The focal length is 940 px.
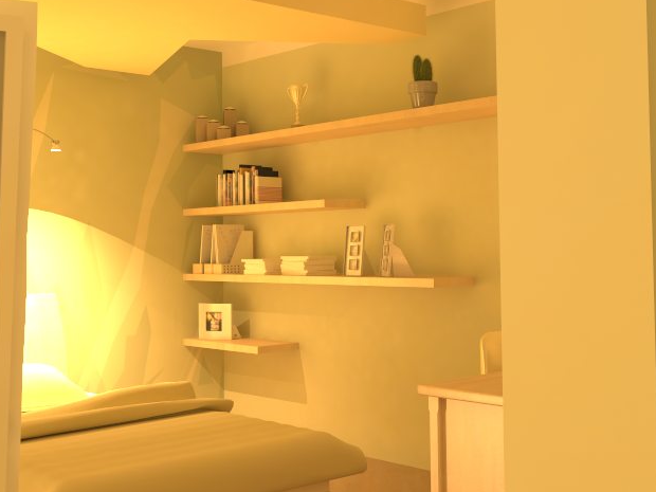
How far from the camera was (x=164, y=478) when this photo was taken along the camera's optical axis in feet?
10.1

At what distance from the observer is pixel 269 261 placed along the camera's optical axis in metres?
5.31

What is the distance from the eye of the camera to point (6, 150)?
120 centimetres

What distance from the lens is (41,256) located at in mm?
5264

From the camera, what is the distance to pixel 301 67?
5.48 metres

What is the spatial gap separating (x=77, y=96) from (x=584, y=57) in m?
4.17

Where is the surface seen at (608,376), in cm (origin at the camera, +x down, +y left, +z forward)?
(24, -52, 171)

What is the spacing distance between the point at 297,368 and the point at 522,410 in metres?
3.71

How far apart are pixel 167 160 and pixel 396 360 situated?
196cm

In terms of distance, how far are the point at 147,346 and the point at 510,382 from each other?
410 cm

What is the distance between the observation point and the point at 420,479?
456 centimetres

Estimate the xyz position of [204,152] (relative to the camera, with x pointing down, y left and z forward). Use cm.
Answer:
(-59, 78, 596)

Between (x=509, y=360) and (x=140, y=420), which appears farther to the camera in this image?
(x=140, y=420)

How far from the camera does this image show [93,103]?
215 inches

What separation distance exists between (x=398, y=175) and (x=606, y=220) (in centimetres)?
320

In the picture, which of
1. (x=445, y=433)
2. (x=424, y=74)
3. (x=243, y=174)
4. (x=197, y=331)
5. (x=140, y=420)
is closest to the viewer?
(x=445, y=433)

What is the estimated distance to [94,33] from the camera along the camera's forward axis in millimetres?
4459

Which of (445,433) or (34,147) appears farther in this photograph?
(34,147)

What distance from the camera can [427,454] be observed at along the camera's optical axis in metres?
4.75

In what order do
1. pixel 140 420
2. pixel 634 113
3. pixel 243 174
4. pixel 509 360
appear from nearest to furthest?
pixel 634 113
pixel 509 360
pixel 140 420
pixel 243 174

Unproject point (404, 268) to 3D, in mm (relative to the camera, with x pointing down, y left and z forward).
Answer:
(111, -385, 4702)

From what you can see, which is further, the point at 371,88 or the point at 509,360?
the point at 371,88

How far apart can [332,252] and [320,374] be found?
70 centimetres
